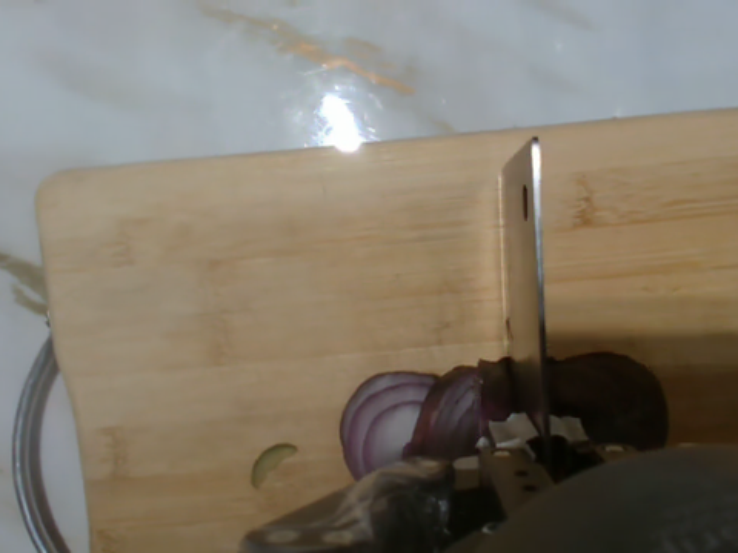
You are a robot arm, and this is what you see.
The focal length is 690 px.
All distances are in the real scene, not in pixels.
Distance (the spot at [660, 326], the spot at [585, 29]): 119 mm
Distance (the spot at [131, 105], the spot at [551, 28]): 169 mm
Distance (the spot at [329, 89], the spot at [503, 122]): 70 mm
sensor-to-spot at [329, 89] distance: 279 mm
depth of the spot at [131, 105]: 285 mm
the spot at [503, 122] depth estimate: 274 mm
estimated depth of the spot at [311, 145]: 280 mm
